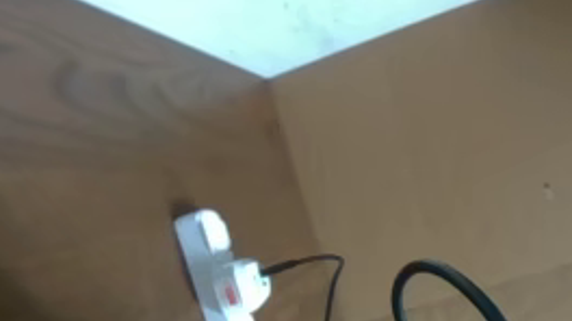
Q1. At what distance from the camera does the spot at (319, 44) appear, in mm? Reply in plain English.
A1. The estimated depth of the spot at (319, 44) from the camera is 1063 millimeters.

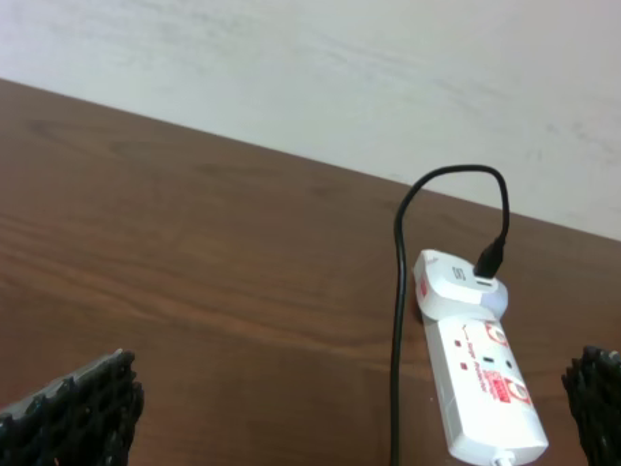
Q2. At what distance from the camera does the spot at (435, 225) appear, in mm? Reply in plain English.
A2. The estimated depth of the spot at (435, 225) from the camera is 537 millimeters.

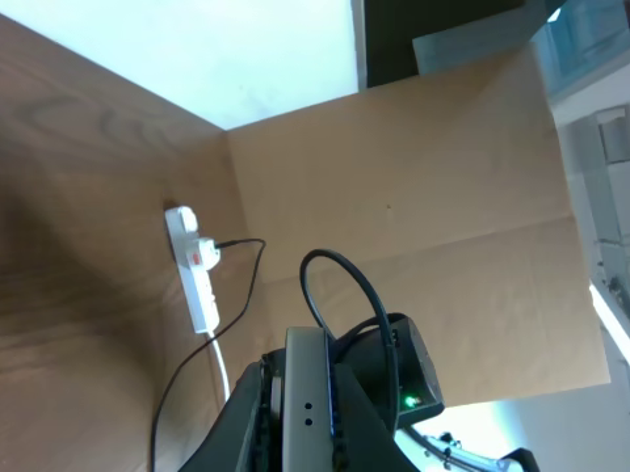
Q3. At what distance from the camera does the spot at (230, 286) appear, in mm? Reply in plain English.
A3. The estimated depth of the spot at (230, 286) from the camera is 900 millimeters.

